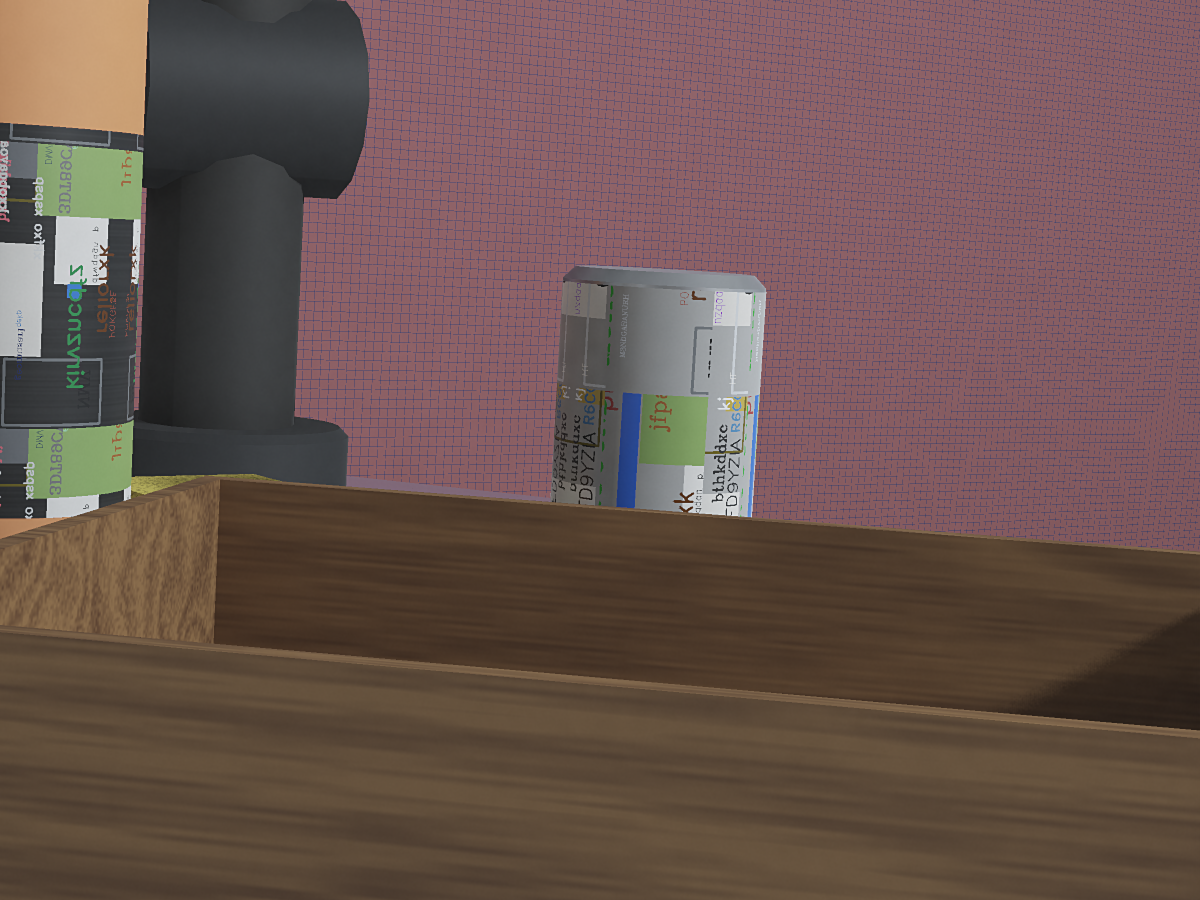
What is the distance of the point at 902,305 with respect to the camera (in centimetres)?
398.4

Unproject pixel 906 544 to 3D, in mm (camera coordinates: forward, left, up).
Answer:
(609, -83, -26)

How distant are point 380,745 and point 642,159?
3.308 metres

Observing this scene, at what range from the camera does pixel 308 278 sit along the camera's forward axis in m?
3.361

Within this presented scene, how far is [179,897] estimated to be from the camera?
399 mm

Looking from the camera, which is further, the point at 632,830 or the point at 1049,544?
the point at 1049,544

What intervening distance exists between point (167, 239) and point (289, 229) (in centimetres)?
5.4

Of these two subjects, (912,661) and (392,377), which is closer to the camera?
(912,661)

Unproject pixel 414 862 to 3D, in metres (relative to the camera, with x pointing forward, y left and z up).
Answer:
(0.392, 0.032, -0.072)

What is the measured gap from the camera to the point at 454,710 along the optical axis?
1.273 feet

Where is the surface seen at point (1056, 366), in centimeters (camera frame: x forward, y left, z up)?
(420.1, -85.2, 15.6)

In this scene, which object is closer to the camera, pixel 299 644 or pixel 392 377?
pixel 299 644

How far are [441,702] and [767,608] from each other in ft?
0.786

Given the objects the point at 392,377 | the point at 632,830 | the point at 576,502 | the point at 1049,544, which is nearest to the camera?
the point at 632,830

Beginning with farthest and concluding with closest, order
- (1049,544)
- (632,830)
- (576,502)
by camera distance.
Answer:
(576,502), (1049,544), (632,830)

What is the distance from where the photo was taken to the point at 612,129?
3618mm

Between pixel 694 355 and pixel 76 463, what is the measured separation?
19.1 centimetres

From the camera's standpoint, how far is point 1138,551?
23.60 inches

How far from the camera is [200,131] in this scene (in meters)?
0.978

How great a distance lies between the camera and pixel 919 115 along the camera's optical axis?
3.955 m

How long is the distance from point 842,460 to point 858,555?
3.359 meters

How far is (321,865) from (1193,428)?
13.790 feet

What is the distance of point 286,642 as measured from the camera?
63.9 cm
